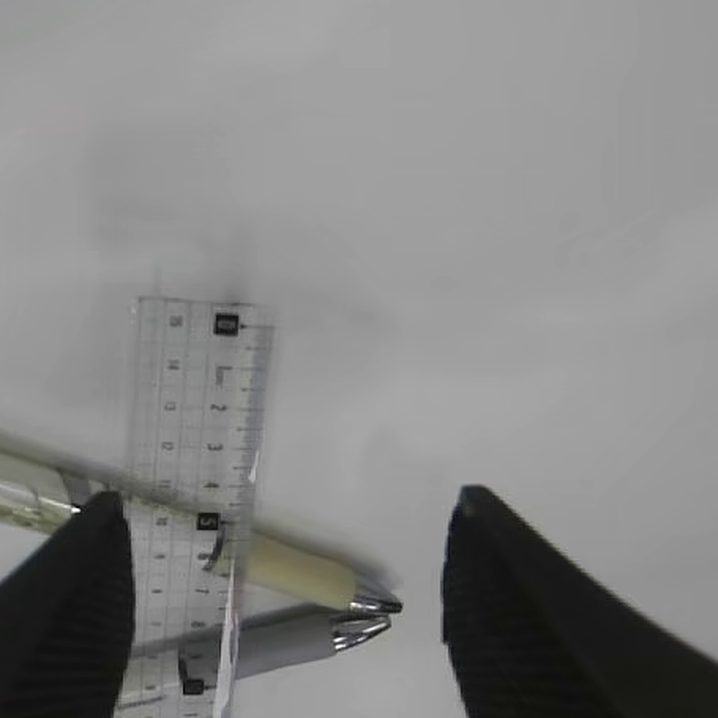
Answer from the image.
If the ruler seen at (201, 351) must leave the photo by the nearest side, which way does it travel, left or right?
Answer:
Left
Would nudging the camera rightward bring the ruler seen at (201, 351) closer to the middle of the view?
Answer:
No
